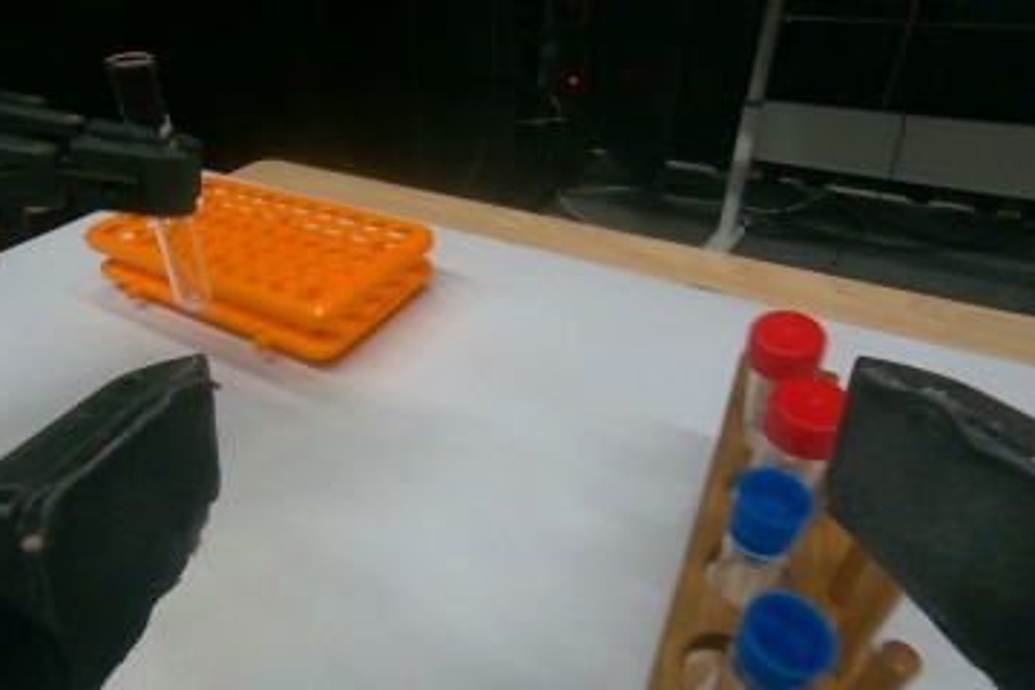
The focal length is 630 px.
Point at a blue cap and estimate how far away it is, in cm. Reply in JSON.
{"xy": [786, 648], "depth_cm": 12.0}
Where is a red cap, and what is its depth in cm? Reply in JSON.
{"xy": [806, 398], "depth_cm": 15.8}
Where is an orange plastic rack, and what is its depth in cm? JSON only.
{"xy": [314, 265], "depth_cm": 40.7}
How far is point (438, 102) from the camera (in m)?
1.599
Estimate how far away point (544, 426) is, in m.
0.340
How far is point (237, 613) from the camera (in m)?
0.261
